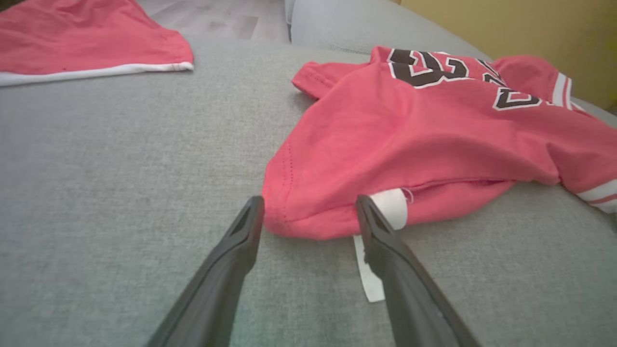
nearest pick (the spot at (x=479, y=105), the spot at (x=462, y=298)) = The spot at (x=462, y=298)
nearest pick (the spot at (x=338, y=137), the spot at (x=374, y=242)) = The spot at (x=374, y=242)
nearest pick (the spot at (x=132, y=34), the spot at (x=386, y=329)) = The spot at (x=386, y=329)
the spot at (x=409, y=82) depth from viewpoint = 22 centimetres
